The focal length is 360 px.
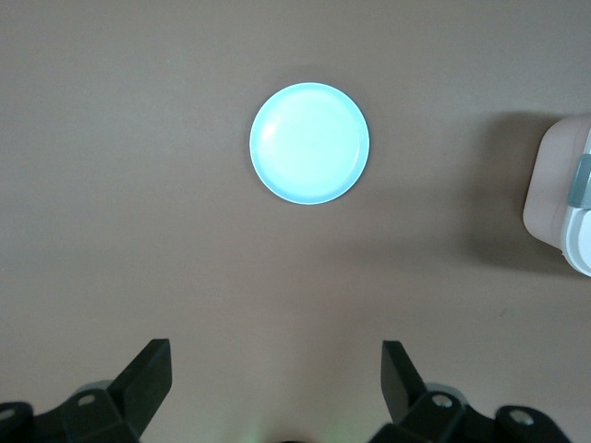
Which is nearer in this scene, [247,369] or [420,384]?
[420,384]

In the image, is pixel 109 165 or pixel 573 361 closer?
pixel 109 165

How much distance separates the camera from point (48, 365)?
0.66 meters

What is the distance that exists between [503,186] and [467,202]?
6.3 cm

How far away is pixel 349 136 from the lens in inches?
22.11

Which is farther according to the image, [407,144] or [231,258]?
[231,258]

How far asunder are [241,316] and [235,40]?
452mm

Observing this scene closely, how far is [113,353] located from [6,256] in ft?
0.82

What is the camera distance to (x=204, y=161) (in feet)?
1.90

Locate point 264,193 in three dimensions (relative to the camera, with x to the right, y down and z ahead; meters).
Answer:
(-0.055, -0.053, 0.589)

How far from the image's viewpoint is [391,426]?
8.6 centimetres

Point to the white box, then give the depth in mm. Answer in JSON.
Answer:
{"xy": [562, 197], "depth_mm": 477}

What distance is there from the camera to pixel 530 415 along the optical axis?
0.313 feet

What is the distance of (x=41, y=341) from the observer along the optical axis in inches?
25.46

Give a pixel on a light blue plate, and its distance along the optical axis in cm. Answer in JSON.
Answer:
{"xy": [309, 142], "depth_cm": 56.6}

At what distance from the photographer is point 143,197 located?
1.944 ft

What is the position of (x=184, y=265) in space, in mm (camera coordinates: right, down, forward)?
(-196, 69, 615)

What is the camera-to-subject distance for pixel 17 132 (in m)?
0.57

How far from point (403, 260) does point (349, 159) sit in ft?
0.64
